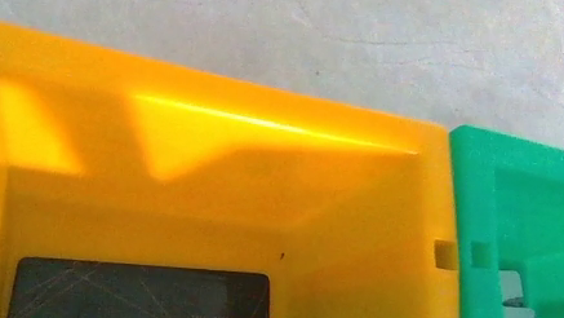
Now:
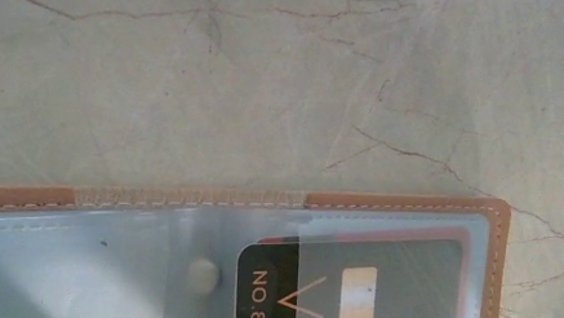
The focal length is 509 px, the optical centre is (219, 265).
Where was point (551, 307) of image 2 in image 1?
out of view
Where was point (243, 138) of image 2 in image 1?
out of view
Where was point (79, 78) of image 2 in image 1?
out of view
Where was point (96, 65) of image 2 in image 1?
out of view
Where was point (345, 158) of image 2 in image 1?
out of view
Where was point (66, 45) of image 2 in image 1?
out of view
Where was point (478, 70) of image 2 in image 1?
out of view
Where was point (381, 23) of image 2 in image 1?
out of view
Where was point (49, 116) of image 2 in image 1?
out of view
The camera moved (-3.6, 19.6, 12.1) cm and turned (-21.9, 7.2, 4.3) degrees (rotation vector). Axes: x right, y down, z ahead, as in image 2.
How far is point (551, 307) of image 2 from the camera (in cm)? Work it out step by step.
Same point in image 1: out of view, so can't triangulate
Depth: about 14.1 cm
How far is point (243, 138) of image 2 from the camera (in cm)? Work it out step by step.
Same point in image 1: out of view, so can't triangulate
Depth: about 9.3 cm
